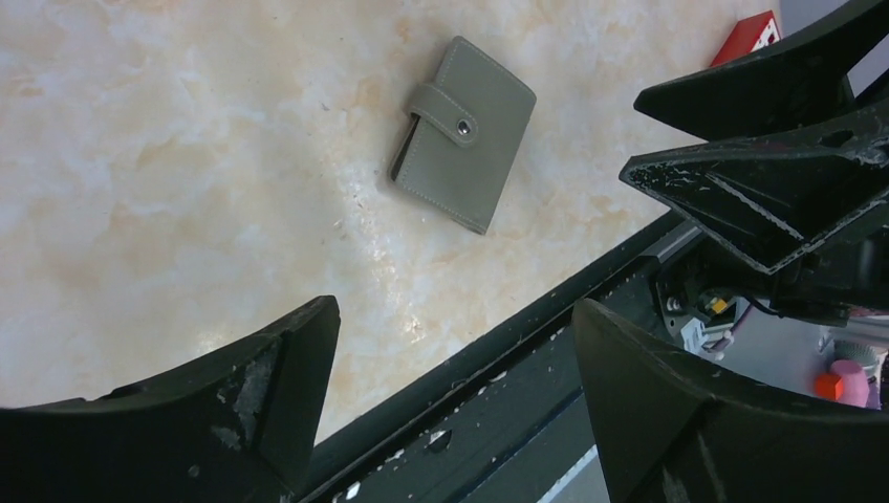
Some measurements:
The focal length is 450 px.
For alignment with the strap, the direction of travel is left.
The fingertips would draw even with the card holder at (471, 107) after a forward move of 17.0 centimetres.
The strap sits 26.8 centimetres from the camera.
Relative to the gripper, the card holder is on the right.
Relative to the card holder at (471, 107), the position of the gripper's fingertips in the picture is lower.
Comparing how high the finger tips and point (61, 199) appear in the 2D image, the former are lower.
